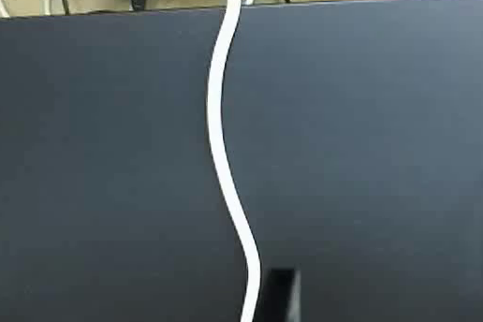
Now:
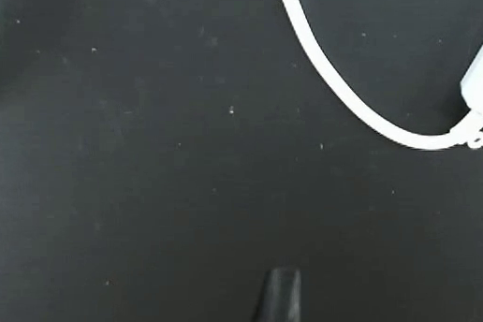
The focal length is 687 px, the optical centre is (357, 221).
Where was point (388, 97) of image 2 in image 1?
out of view
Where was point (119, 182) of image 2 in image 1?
out of view
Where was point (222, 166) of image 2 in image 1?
out of view
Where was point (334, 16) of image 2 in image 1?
out of view
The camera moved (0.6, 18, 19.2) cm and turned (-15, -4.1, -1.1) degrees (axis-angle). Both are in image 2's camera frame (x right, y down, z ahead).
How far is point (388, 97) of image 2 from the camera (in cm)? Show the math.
In image 1: out of view, so can't triangulate
Depth: about 46.1 cm
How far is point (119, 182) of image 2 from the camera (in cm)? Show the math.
In image 1: out of view, so can't triangulate
Depth: about 49.8 cm
